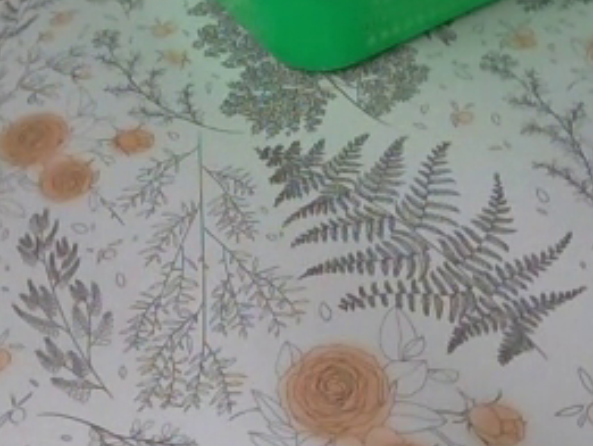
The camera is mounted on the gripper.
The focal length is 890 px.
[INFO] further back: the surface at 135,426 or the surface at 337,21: The surface at 337,21
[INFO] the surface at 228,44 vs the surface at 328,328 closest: The surface at 328,328
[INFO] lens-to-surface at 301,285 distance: 37.2 centimetres
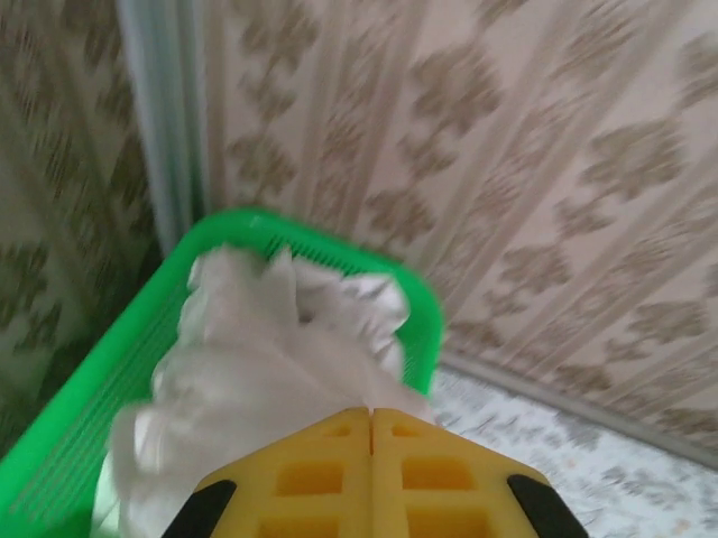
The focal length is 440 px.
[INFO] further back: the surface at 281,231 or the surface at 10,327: The surface at 281,231
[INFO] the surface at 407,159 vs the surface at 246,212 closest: The surface at 407,159
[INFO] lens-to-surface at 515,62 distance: 29.2 centimetres
